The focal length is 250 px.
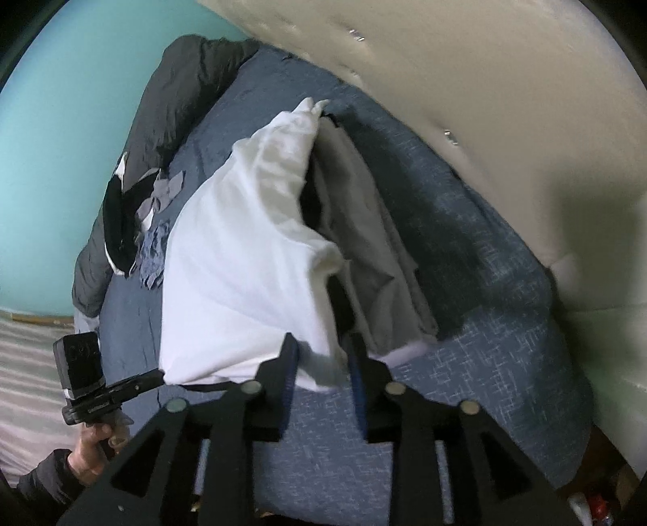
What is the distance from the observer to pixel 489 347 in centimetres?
17.7

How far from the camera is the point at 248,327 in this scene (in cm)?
13.8

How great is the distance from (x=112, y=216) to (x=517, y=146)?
1243 mm

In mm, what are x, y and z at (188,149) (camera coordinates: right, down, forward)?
(-483, -459, 716)

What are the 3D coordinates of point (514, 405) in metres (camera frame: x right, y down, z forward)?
(0.171, 0.114, 0.149)

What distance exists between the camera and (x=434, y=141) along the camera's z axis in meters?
0.228

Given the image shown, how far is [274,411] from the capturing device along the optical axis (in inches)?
2.87

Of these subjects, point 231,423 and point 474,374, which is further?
point 474,374

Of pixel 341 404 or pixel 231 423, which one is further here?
pixel 341 404

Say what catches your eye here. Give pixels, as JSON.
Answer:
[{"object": "turquoise wall", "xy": [60, 121]}]

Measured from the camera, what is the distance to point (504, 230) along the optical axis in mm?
184

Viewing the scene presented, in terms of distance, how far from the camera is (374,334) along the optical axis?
0.167m

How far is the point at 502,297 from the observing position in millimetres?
176

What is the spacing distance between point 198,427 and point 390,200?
0.258 metres

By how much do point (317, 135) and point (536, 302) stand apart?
10.85 inches

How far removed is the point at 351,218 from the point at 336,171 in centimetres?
5.8

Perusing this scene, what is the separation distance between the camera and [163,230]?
26.68 inches
